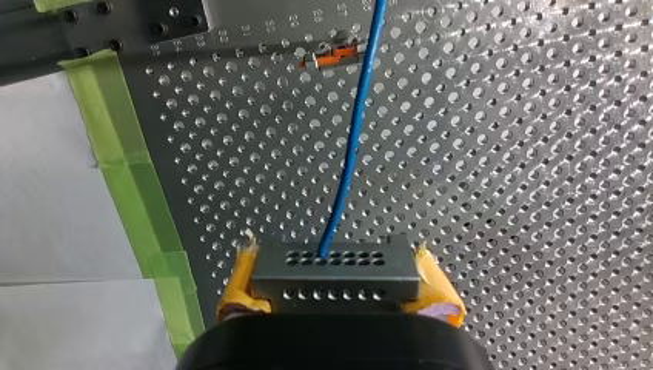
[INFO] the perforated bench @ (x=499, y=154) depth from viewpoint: 40.6 centimetres
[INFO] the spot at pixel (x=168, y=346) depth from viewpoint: 50.4 centimetres
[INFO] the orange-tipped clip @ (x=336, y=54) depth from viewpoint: 23.1 centimetres
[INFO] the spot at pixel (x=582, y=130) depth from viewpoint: 39.5 centimetres
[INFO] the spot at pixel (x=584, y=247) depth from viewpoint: 43.7 centimetres
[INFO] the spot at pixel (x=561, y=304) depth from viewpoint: 45.9 centimetres
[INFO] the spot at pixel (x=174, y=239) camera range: 45.5 centimetres
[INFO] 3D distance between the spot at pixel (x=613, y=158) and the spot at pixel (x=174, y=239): 40.7 centimetres
